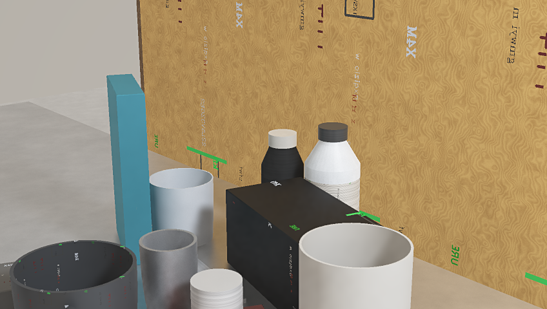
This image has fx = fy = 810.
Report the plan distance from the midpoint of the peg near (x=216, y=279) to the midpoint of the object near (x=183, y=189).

0.233 m

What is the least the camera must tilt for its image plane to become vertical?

17 degrees

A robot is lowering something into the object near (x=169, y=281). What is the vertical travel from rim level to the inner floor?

0.066 m

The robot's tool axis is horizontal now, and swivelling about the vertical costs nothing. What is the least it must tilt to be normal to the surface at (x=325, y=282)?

0 degrees

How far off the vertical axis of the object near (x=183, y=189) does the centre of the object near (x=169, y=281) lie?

0.177 m

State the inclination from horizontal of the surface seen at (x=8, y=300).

90 degrees

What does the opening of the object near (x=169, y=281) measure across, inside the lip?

0.043 m

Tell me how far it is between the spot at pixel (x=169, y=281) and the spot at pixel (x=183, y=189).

0.168 m

